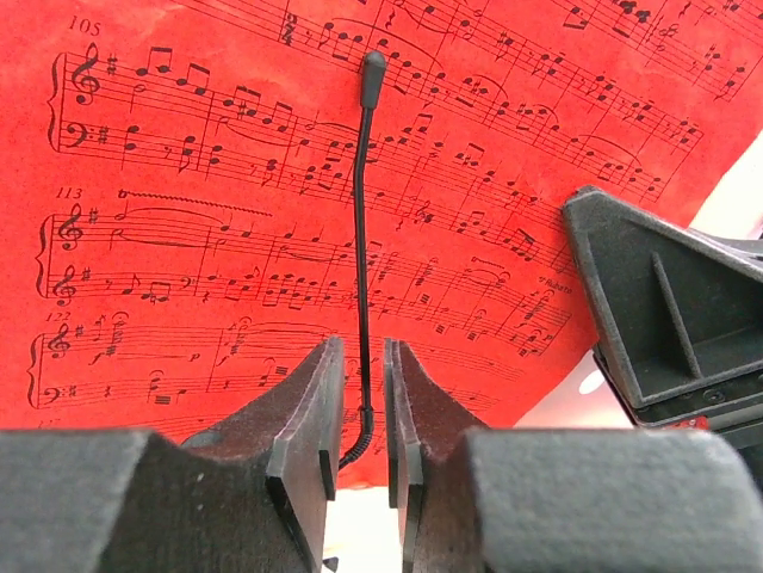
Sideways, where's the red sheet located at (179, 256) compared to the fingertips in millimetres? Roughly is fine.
left 53
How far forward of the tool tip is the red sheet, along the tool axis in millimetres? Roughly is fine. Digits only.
13
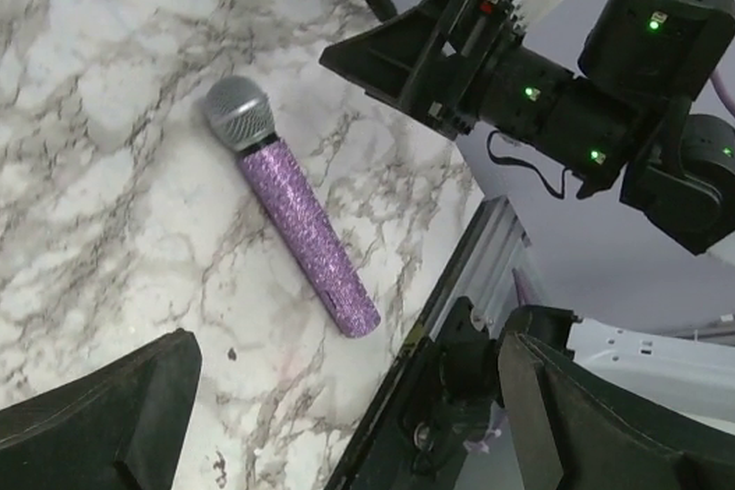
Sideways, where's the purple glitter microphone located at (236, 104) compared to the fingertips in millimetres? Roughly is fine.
left 95
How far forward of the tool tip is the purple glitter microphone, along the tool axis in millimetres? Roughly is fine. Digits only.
280
